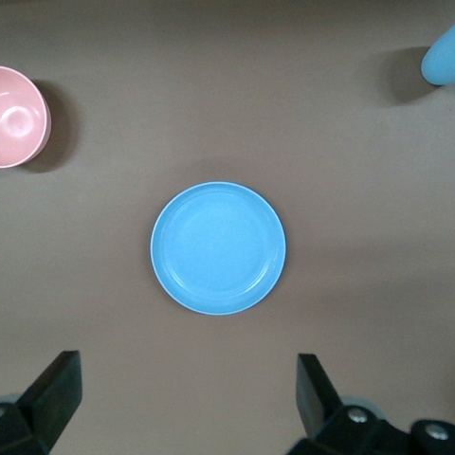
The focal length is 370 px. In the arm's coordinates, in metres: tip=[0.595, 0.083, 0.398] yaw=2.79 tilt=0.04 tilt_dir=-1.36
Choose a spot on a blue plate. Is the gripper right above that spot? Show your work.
Blue plate: pixel (218, 247)
Where the gripper would land: (213, 248)
Error right in the image ≈ 0.008 m
Error up in the image ≈ 0.000 m
Image right, in the arm's axes = (cos(yaw), sin(yaw)) = (cos(2.79), sin(2.79)) = (-0.939, 0.344)
Image up, in the arm's axes = (-sin(yaw), cos(yaw)) = (-0.344, -0.939)
Move = error right * image right + error up * image up = 0.008 * (-0.939, 0.344) + 0.000 * (-0.344, -0.939) = (-0.008, 0.003) m
Goal = tip + move = (0.595, 0.083) + (-0.008, 0.003) = (0.587, 0.086) m
Length of the move = sqrt((-0.008)^2 + 0.003^2) = 0.009 m
Lined up (within 0.02 m)? 0.009 < 0.02, so yes
